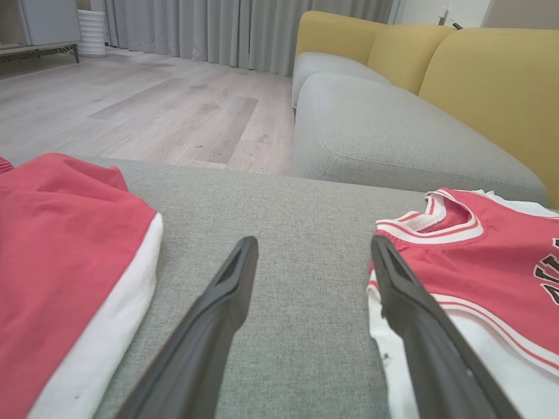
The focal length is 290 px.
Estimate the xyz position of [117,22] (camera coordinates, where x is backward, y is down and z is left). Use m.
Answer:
(-3.163, -1.955, 1.687)

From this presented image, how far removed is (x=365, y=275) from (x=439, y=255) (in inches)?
2.56

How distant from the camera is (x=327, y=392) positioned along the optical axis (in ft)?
0.43

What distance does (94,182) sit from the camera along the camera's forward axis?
216mm

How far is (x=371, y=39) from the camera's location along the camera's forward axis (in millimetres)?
2358

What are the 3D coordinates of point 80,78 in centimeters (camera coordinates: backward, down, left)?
(-202.4, -86.8, 130.9)

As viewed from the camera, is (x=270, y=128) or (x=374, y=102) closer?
(x=374, y=102)

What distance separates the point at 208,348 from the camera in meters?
0.07

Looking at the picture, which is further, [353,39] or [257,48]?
[257,48]

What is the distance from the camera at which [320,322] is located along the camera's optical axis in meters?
0.17

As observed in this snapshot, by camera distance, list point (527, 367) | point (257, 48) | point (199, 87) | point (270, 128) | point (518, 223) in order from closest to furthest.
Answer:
point (527, 367) → point (518, 223) → point (270, 128) → point (199, 87) → point (257, 48)

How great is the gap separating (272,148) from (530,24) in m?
1.25

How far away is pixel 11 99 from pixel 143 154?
0.94 meters

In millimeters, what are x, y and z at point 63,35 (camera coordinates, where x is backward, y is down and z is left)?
(-2183, -1246, 1540)

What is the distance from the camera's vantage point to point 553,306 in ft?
0.59

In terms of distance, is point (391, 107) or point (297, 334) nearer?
point (297, 334)

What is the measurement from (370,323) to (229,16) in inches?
143.36

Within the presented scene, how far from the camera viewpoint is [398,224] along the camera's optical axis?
0.23 metres

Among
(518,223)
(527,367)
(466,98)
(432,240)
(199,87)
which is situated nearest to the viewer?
(527,367)

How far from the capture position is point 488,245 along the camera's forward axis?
213mm

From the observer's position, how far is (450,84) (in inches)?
44.35

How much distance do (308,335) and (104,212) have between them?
0.487ft

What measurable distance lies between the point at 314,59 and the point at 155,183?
77.71 inches
